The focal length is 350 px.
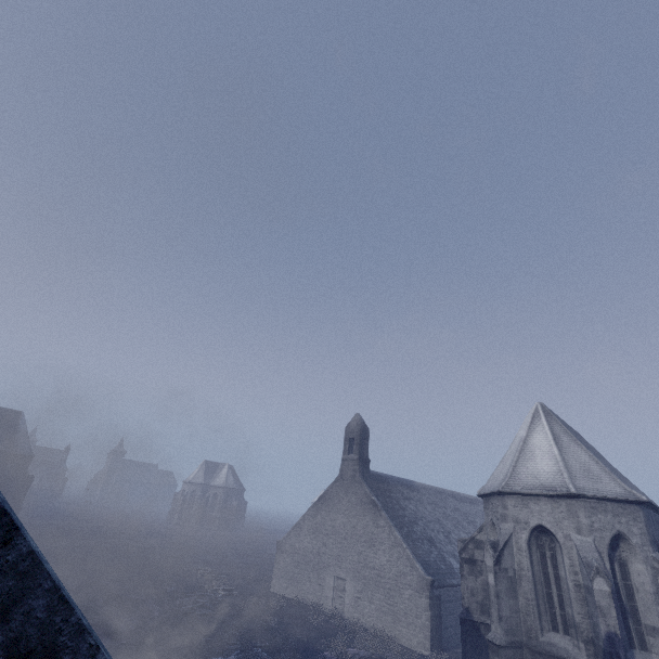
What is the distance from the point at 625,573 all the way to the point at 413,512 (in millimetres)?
14446

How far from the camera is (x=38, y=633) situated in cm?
115

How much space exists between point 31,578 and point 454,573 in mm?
26975

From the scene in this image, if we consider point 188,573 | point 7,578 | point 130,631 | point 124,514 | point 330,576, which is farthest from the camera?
point 124,514

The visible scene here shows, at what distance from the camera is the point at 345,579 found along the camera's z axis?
75.8 ft

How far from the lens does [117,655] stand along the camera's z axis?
12905 millimetres

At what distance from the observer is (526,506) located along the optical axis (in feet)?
48.7

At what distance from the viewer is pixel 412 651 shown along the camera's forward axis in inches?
647

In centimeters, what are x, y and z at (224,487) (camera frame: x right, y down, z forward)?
(-2090, 3180, 6872)

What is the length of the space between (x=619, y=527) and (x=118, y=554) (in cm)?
3897

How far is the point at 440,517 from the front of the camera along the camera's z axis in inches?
1110

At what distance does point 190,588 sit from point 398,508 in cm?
1574

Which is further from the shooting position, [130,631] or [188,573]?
[188,573]

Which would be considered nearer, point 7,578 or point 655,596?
point 7,578

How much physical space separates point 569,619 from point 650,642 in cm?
246

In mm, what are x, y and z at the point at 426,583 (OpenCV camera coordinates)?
(5298, 14026, 19058)

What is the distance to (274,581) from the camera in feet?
87.1

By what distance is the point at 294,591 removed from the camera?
25.1 meters

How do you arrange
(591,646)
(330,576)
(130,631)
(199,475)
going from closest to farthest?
(591,646), (130,631), (330,576), (199,475)

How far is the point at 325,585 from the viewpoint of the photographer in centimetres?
2374

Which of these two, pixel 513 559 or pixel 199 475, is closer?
pixel 513 559

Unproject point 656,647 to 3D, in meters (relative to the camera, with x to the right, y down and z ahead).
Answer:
(11.24, 11.01, 12.10)

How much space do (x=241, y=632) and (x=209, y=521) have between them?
57.3m
